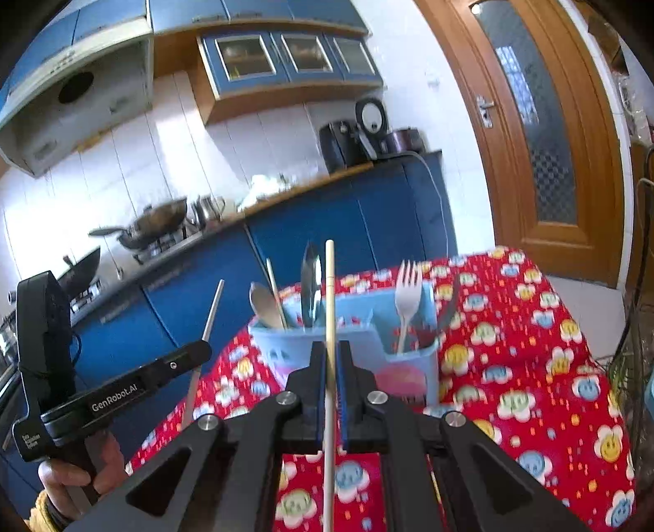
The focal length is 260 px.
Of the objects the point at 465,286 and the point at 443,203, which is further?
the point at 443,203

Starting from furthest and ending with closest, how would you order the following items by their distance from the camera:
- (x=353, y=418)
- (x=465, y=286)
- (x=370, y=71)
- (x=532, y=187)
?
(x=370, y=71) → (x=532, y=187) → (x=465, y=286) → (x=353, y=418)

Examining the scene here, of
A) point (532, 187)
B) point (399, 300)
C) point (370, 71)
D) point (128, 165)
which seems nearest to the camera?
point (399, 300)

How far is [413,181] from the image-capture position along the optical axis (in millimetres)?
1230

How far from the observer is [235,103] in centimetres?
96.7

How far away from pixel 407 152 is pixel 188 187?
1.14m

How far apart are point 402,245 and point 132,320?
3.843ft

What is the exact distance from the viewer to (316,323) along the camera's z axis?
0.930 ft

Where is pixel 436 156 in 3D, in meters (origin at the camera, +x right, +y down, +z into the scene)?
(0.670, -0.686, 1.362)

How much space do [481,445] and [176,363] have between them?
0.612ft

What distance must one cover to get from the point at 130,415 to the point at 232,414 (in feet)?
2.14

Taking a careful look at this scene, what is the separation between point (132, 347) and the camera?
1.884 feet

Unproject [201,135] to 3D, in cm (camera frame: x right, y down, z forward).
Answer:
(-64.0, -68.2, 107.0)

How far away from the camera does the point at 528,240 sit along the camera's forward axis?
1104 millimetres

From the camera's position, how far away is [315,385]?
85 millimetres

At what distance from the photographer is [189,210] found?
3.530 ft

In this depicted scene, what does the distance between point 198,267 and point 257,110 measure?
99.6 cm

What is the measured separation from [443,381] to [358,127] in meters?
1.30

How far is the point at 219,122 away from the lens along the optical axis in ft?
3.64

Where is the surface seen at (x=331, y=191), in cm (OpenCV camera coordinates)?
(1.6, -28.4, 94.2)

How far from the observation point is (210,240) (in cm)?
70.9

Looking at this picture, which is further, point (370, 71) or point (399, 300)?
point (370, 71)
